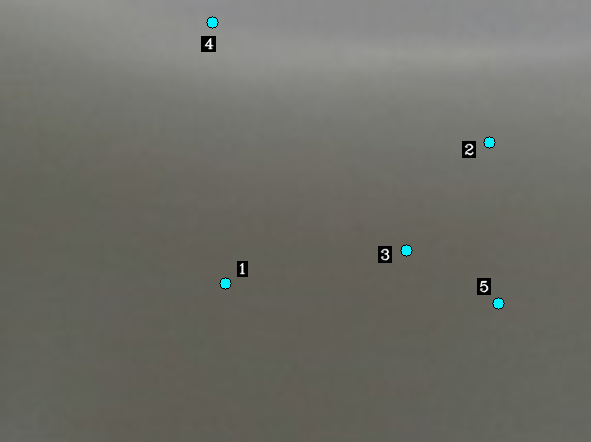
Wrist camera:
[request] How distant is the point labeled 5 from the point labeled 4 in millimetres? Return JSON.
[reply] {"value_mm": 20}
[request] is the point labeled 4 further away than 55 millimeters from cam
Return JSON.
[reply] {"value": false}
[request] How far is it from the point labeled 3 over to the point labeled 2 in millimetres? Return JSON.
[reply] {"value_mm": 7}
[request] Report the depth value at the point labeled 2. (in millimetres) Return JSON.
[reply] {"value_mm": 43}
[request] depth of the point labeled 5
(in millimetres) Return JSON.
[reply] {"value_mm": 47}
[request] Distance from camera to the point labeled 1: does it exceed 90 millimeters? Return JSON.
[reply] {"value": false}
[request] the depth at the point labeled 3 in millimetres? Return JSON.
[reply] {"value_mm": 45}
